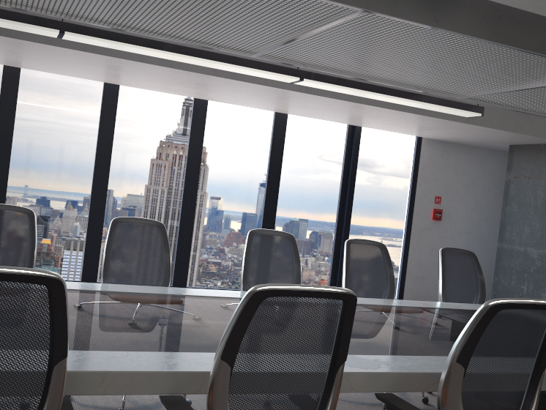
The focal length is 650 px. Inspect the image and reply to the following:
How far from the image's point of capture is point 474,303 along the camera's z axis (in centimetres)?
568

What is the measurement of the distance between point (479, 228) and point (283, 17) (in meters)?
7.76

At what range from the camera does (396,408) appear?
266cm

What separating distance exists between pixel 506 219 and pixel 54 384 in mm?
8232

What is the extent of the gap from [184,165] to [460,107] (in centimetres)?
361

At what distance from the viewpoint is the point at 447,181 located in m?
9.90

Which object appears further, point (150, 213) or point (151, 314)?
point (150, 213)

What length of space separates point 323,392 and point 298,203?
266 inches

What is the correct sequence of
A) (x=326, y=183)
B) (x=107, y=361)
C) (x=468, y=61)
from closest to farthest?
(x=107, y=361), (x=468, y=61), (x=326, y=183)

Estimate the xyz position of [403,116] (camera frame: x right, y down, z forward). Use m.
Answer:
(1.54, -1.04, 7.67)

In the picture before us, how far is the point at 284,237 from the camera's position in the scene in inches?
202

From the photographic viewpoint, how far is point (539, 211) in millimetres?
8624

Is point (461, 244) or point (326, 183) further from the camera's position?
point (461, 244)

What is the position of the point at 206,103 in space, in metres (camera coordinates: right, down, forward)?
(-0.87, -1.31, 8.38)

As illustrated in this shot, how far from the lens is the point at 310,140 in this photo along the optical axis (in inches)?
356

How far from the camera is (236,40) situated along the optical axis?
3.81 meters

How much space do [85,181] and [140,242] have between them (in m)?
3.61

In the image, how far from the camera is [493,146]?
9.68 meters

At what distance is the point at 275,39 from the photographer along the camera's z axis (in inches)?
144

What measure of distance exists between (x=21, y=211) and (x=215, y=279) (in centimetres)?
447

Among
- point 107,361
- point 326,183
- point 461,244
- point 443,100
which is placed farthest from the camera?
point 461,244

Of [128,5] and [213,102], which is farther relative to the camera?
[213,102]

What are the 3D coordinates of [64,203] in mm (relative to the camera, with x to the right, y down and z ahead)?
(-2515, -13, 7750)
